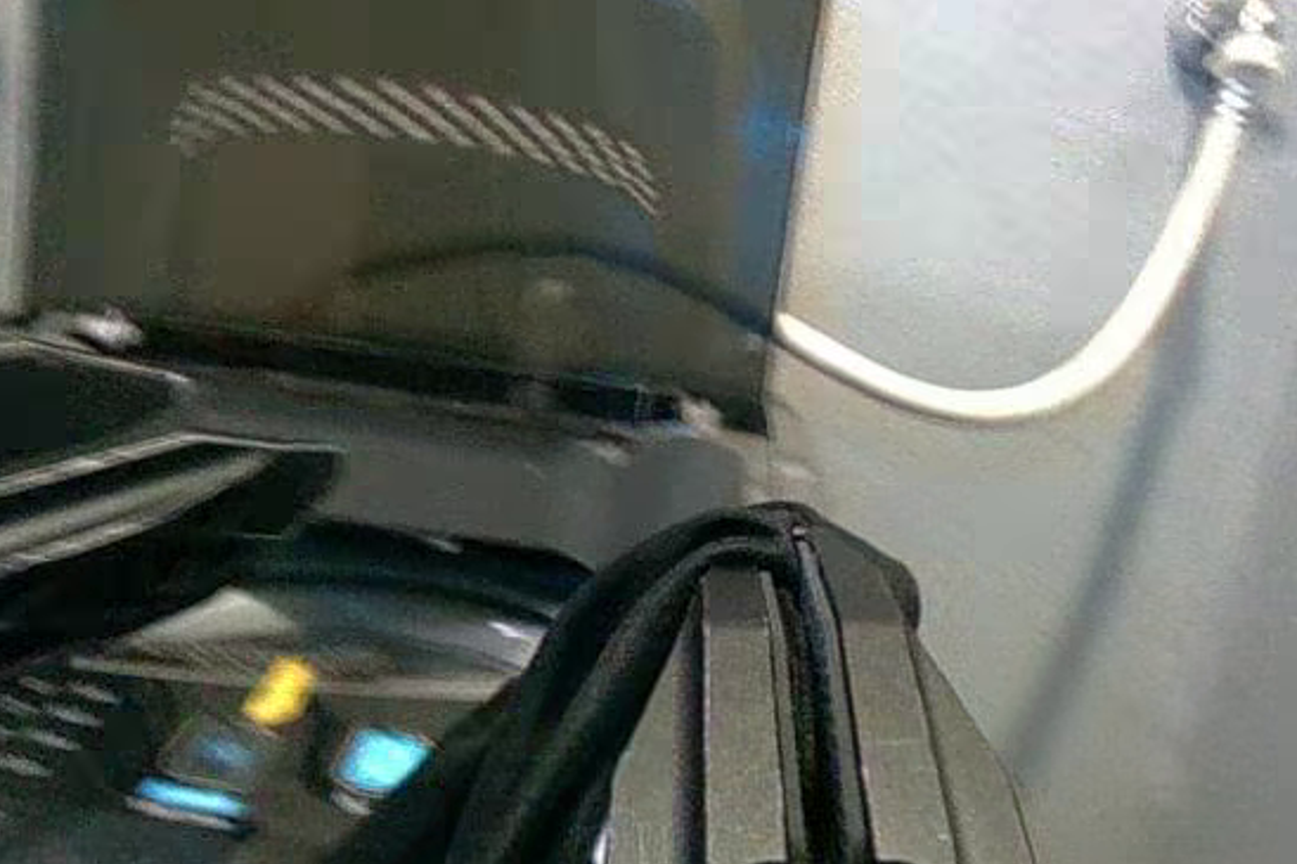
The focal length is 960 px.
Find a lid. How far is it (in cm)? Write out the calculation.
Pixel: (479, 121)
Endpoints: (43, 49), (794, 163)
Size in the image = sqrt((794 - 43)^2 + (163 - 49)^2) = 760 px
Real size: about 42.2 cm
Depth = focal length * real size / size in the image = 960 * 42.2 / 760 = 53.3 cm
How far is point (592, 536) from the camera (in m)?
0.520
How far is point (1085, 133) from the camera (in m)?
0.647
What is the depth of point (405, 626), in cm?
54.9
